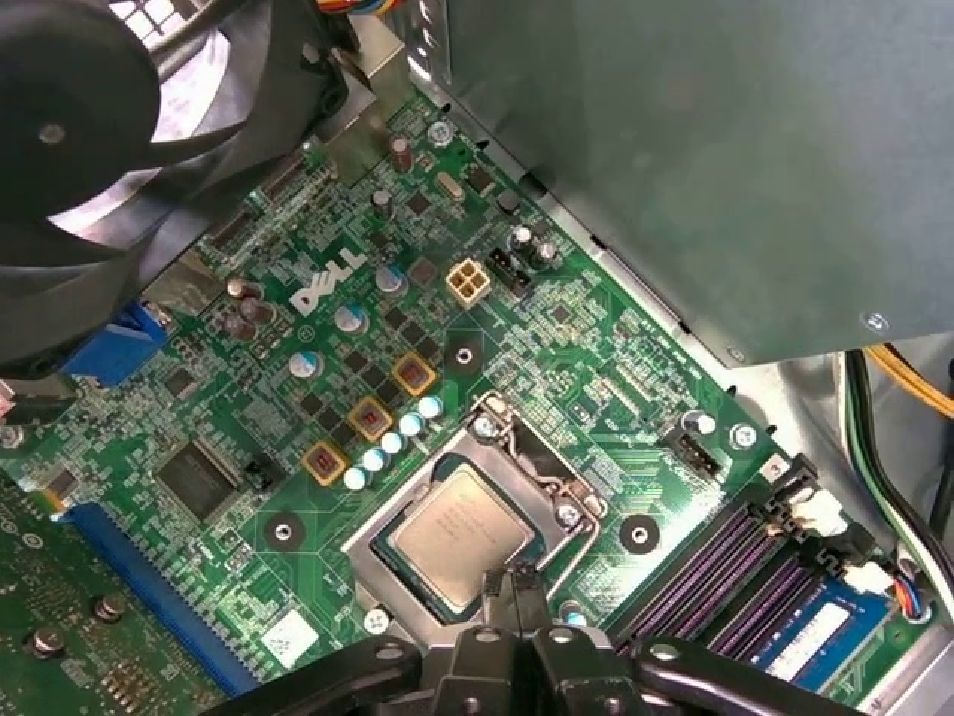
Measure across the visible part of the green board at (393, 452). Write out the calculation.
True size: about 15.7 cm
Edges: (224, 629), (585, 252)
Size in the image = sqrt((585 - 224)^2 + (629 - 252)^2) = 522 px
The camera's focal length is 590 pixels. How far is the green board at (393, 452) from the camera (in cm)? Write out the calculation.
Depth = focal length * true size / size in the image = 590 * 15.7 / 522 = 17.7 cm
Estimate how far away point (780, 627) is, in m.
0.17
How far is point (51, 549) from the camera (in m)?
0.15
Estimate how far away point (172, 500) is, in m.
0.18
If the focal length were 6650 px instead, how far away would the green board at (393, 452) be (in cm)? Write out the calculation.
Depth = focal length * true size / size in the image = 6650 * 15.7 / 522 = 200.0 cm
